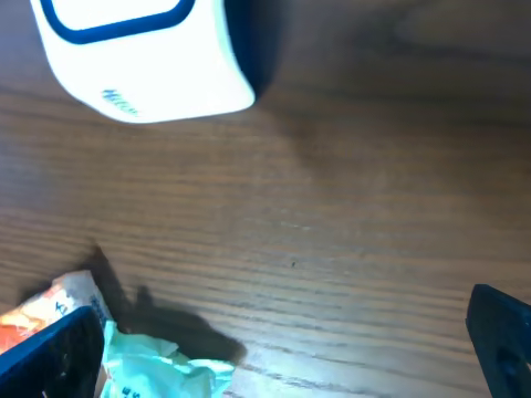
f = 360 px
If the hand keeps moving straight where it points, how far until the fingertips are level with the pale green wipes packet? Tell me briefly.
Answer: Looks like 60 millimetres.
In the image from the wrist camera, what shift lines the gripper up on the pale green wipes packet? Answer in a sentence.
Answer: It needs 64 millimetres to the left and 90 millimetres down.
Is the white barcode scanner less than 100 millimetres away from the gripper tips or not? Answer yes or no.
Answer: No.
